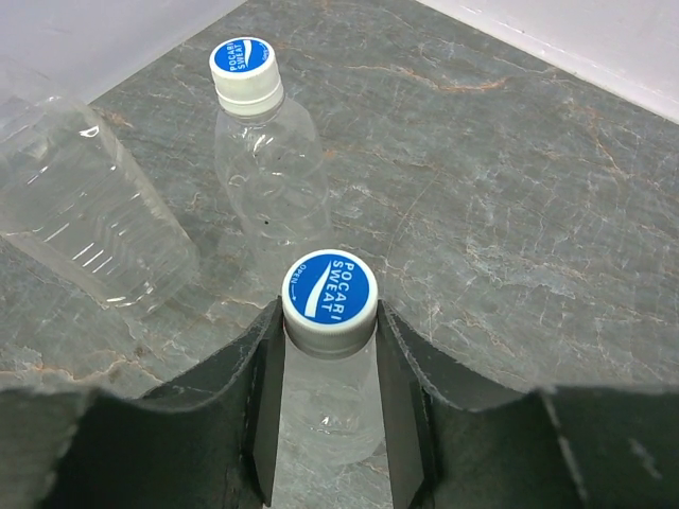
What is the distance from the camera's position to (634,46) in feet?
1.421

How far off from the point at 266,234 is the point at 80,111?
0.405ft

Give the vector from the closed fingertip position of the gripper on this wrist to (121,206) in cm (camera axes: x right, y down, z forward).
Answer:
(-13.4, -5.2, 11.1)

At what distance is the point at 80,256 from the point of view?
25.6 cm

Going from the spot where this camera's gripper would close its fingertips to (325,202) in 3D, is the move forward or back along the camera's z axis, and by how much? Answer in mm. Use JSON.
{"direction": "forward", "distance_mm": 112}

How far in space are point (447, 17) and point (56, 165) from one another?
0.489 m

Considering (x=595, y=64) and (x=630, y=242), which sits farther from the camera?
(x=595, y=64)

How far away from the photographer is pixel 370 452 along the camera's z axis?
28.9 cm

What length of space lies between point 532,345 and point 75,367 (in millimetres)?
366

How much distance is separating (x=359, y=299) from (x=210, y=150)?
35.9cm

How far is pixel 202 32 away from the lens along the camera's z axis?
521 mm

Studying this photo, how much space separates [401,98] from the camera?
45.7 centimetres

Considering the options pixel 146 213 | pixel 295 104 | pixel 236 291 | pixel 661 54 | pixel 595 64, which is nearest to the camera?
pixel 295 104

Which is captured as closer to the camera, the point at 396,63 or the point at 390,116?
the point at 390,116

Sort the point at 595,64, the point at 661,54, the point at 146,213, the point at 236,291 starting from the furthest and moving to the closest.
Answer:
the point at 595,64
the point at 661,54
the point at 236,291
the point at 146,213

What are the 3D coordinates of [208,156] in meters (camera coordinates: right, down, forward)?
(-0.134, -0.102, 0.428)

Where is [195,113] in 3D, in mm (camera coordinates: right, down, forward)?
(-157, -156, 456)

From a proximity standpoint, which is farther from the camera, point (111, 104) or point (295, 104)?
point (111, 104)

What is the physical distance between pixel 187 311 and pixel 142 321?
0.038 m

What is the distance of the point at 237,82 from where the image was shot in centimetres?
18.2

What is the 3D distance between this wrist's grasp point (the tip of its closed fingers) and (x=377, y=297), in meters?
0.027

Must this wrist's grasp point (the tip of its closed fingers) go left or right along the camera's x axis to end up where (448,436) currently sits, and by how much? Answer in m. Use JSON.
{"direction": "right", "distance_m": 0.016}

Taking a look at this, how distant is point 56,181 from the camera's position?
0.218m

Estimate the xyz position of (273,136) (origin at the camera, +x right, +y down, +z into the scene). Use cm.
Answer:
(-3.2, -6.0, 20.8)

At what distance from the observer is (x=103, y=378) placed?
32.6cm

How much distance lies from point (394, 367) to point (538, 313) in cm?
28.2

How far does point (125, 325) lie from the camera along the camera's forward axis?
0.346 meters
